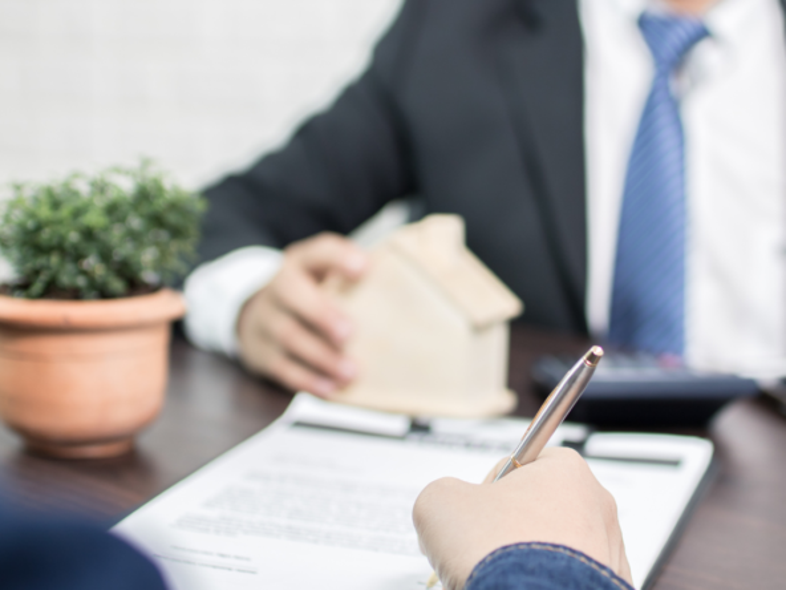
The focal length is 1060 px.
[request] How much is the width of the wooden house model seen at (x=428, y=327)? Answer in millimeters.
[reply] Around 119 millimeters.
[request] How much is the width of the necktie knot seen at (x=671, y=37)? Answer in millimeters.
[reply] Around 48 millimeters.
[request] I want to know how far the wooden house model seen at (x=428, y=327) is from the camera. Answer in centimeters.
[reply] Around 64.3 centimeters.
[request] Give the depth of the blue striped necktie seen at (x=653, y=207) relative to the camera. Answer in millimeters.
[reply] Around 958 millimeters.
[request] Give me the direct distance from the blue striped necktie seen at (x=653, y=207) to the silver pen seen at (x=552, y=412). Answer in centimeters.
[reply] Around 54.1 centimeters.
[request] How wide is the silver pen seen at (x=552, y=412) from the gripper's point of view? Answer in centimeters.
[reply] Around 1.1 centimeters.
